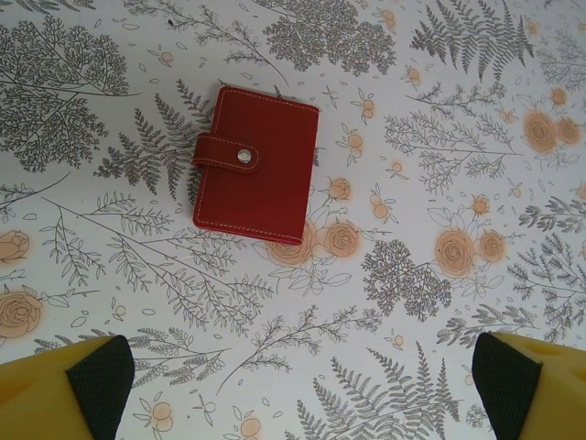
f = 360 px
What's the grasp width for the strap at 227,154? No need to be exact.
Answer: 20mm
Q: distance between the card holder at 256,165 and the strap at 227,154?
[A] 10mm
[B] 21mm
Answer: B
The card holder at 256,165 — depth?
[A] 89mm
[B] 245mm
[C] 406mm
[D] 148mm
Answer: B
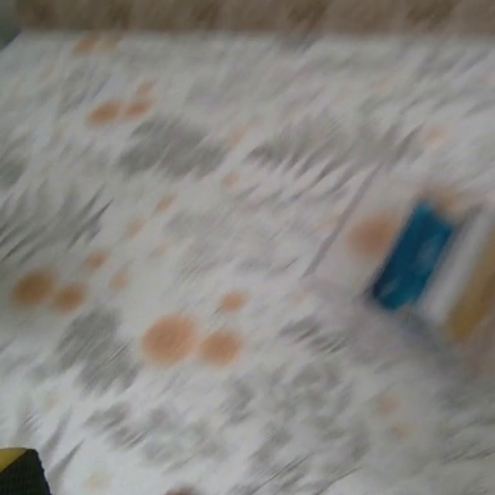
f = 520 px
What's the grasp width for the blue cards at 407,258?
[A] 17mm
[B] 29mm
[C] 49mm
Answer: B
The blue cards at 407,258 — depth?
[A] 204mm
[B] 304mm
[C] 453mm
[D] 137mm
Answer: B
